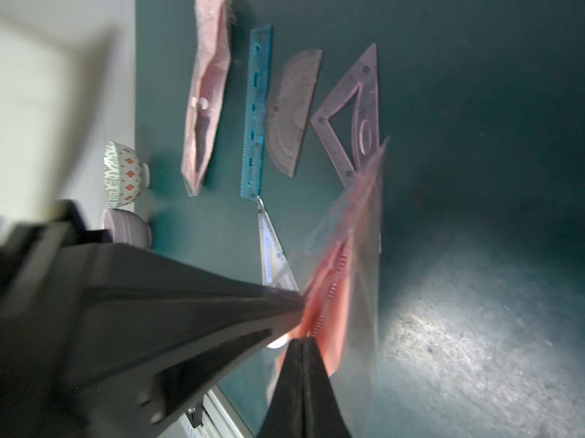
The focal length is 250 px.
Along the camera's viewing axis, pixel (430, 85) is 14.7 cm out.
Measured point to point, pixel (397, 423) and pixel (430, 85) are 21.2 cm apart.
The z-distance from the camera to pixel (569, 180) is 11.1 cm.
